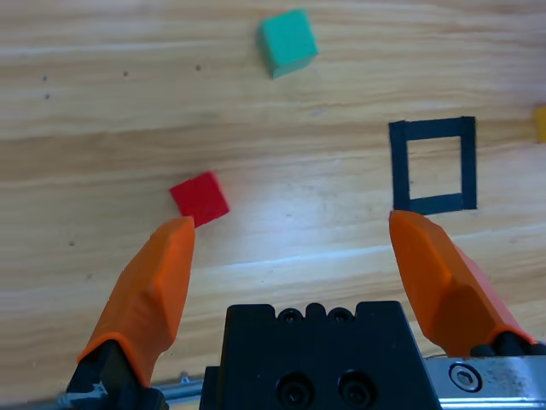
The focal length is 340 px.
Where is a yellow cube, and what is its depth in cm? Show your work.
Location: (540, 124)
Edge pixels: (539, 106), (539, 143)
Span in the image = 143 − 106 = 37 px
True span ≈ 4.1 cm
Distance from the camera = focal length × true span ÷ span in the image = 340 × 4.1 ÷ 37 = 37.7 cm
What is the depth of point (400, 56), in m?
0.34
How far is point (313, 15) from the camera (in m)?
0.33
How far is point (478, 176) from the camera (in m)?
0.37
